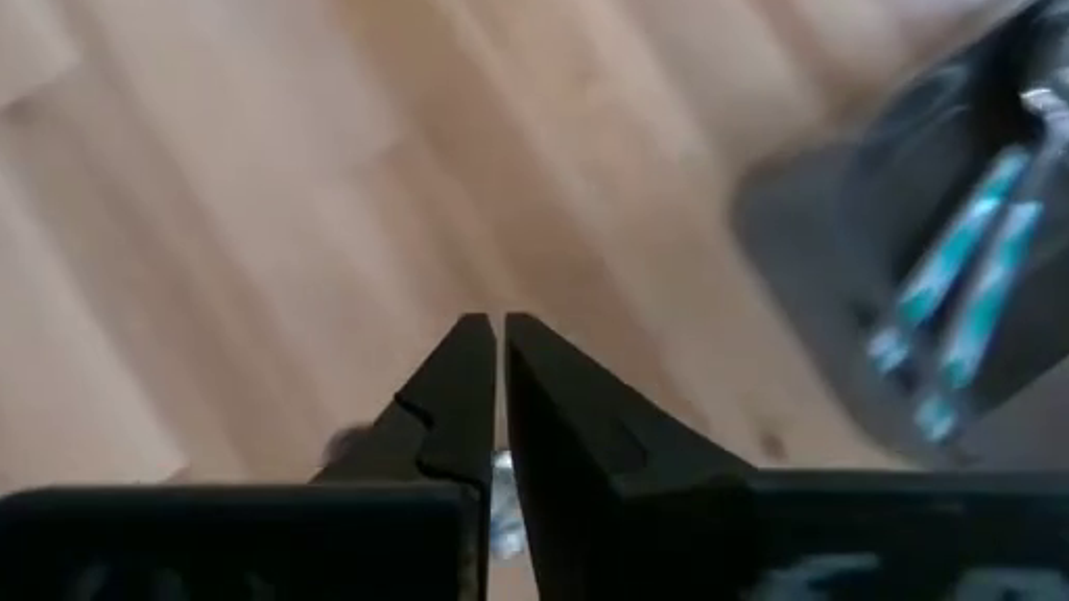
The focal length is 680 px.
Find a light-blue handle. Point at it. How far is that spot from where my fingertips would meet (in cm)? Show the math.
Where the fingertips would meet: pixel (501, 342), depth ~ 10.9 cm
Light-blue handle: pixel (928, 286), depth ~ 24.1 cm
Forward = object depth - fingertip depth = 24.1 - 10.9 = 13.2 cm
Right of the fingertips ~ 16.6 cm
Down from the fingertips ~ 0.3 cm
Straight-line distance = sqrt(forward**2 + right**2 + down**2) = sqrt(13.2**2 + 16.6**2 + 0.3**2) = 21.2 cm
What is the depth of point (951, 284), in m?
0.241
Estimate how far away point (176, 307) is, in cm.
24.0
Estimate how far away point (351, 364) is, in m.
0.241
